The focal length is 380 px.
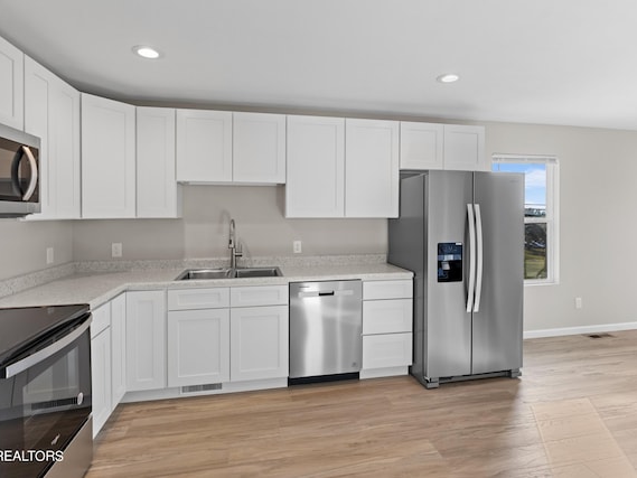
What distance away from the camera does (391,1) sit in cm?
185

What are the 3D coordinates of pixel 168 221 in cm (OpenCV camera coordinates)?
(-136, -16, 349)

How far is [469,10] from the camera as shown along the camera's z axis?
1917mm

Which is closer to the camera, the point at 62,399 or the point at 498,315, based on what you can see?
the point at 62,399

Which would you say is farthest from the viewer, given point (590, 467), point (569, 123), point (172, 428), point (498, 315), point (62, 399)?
point (569, 123)

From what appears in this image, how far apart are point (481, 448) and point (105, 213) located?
3.02m

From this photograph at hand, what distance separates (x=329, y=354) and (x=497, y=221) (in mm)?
1790

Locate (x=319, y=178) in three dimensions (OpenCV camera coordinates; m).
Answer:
(0.01, -0.53, 3.40)

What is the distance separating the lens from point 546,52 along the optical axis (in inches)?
94.5

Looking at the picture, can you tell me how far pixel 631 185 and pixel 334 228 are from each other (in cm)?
371

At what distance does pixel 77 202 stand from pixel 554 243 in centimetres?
473

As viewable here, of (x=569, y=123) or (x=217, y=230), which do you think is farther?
(x=569, y=123)

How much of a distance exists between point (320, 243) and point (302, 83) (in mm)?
1491

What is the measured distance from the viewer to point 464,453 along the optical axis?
2.23 meters

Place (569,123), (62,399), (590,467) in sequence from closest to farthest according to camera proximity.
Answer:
1. (62,399)
2. (590,467)
3. (569,123)

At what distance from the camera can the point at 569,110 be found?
146 inches

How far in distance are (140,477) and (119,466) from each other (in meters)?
0.18

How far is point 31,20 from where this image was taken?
2.04 metres

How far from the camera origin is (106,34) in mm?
2191

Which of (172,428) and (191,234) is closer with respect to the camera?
(172,428)

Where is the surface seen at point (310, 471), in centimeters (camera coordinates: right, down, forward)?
(-4, 126, 209)

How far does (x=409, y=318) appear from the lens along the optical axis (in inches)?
130

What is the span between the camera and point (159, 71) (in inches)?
108
